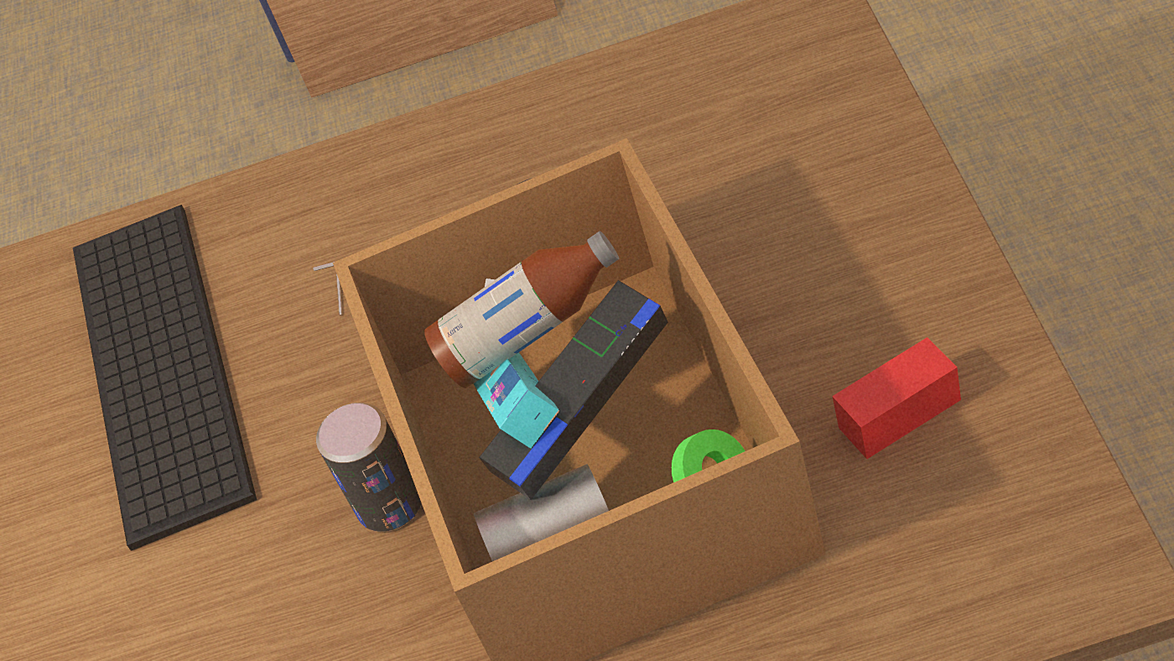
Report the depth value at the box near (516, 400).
Approx. 5.1 feet.
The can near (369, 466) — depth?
Approx. 5.4 feet.
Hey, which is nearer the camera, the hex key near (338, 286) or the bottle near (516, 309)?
The bottle.
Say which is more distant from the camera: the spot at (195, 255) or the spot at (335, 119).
The spot at (335, 119).
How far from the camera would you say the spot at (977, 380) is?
Approx. 5.5 feet.
